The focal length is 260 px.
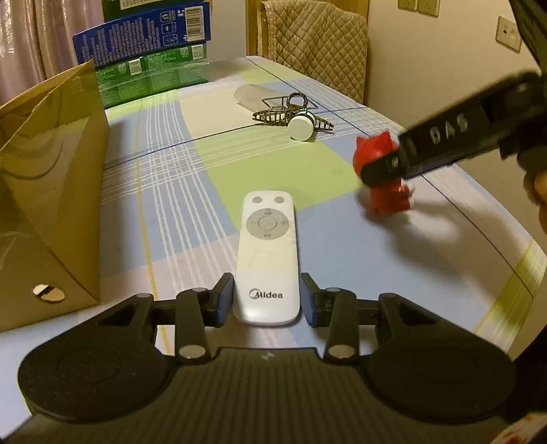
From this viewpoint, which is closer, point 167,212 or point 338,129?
point 167,212

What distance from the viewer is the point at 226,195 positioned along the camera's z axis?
0.784 ft

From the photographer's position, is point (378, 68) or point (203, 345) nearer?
point (203, 345)

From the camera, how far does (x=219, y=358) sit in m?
0.06

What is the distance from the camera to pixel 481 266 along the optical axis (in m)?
0.17

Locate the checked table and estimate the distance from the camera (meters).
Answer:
(212,164), 0.277 meters

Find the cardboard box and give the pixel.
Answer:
(47,191)

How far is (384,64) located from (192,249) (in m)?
0.98

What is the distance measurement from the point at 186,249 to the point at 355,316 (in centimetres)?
14.9

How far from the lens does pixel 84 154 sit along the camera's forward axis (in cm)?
20.7

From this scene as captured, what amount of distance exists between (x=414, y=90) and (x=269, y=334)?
0.93 metres

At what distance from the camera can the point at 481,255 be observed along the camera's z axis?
0.18 m

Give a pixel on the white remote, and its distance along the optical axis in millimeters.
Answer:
(268, 259), 170 millimeters

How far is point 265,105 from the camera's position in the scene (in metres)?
0.36

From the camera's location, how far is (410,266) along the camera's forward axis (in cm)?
18.0

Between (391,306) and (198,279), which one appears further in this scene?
(198,279)

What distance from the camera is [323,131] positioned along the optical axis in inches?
13.08

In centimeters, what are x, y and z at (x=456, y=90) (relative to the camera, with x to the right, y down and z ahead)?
(59.4, -39.9, 56.5)

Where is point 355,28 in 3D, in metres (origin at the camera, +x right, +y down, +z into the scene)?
(0.306, -0.657, 0.672)

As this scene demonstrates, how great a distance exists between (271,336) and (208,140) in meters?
0.25
